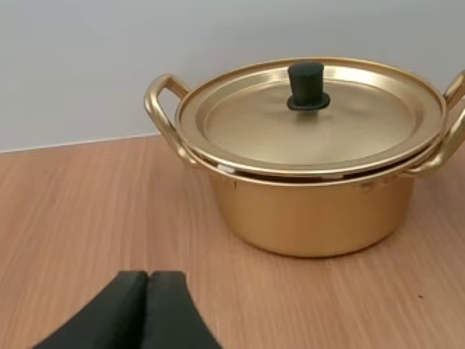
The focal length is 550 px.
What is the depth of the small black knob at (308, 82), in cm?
34.4
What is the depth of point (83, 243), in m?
0.371
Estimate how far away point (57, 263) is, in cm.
35.6
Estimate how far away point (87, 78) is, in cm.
47.4
